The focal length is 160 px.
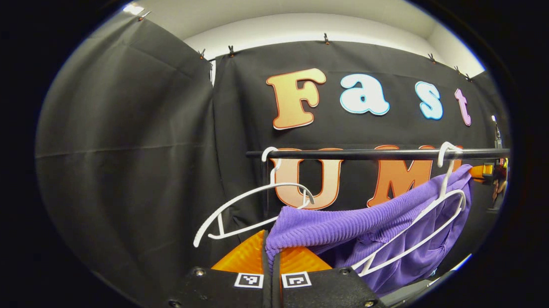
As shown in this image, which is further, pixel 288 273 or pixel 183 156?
pixel 183 156

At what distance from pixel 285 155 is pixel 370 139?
45.9 centimetres

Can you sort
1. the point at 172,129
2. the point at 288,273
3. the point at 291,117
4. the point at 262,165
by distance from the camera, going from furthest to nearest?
the point at 291,117 > the point at 172,129 > the point at 262,165 > the point at 288,273

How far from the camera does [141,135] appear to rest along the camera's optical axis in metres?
0.360

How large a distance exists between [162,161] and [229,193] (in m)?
0.401

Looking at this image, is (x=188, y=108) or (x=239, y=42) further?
(x=239, y=42)

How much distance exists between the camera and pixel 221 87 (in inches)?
32.17

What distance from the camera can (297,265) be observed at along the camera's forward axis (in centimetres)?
7.6

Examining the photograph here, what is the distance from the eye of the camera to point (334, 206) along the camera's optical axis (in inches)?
24.36

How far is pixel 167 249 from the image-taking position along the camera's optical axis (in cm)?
34.8

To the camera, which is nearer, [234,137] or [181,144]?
[181,144]

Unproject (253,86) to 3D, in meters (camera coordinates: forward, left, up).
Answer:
(0.751, 0.106, 0.402)

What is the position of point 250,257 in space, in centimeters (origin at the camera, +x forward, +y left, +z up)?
(8.5, 1.6, -7.9)

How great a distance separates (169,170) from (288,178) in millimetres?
476

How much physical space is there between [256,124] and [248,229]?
56.6 cm

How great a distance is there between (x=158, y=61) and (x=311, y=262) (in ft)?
2.632

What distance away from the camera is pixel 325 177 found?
63.5 centimetres

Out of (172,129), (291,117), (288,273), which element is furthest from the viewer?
(291,117)

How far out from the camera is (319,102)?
652 millimetres

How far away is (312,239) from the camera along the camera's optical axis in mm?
103

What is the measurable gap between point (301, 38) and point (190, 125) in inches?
34.49

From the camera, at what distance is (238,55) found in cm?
82.8

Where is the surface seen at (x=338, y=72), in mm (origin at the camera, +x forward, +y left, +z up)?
(638, -316, 454)
